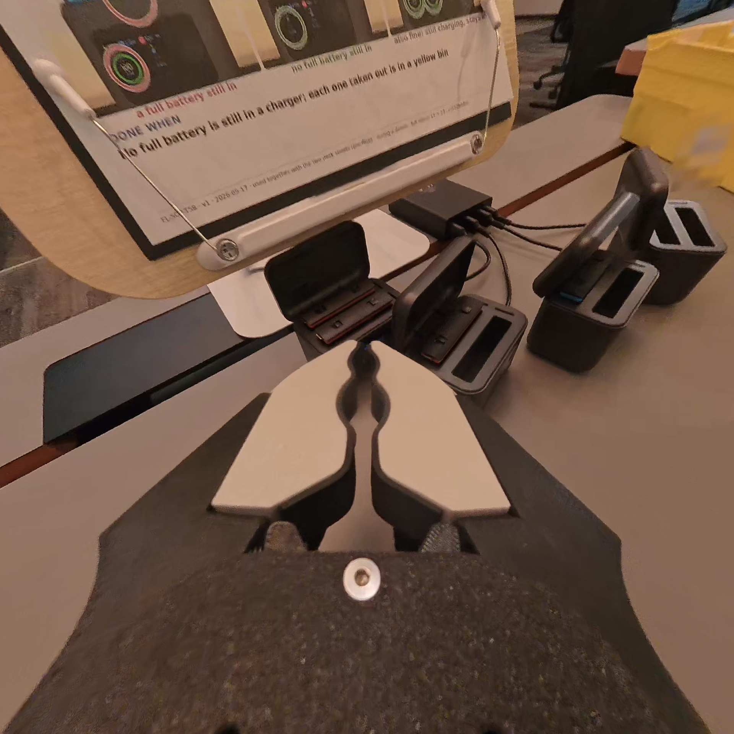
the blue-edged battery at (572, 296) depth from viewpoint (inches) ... 7.7
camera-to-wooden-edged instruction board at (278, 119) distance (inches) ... 6.9
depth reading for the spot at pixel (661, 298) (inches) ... 9.6
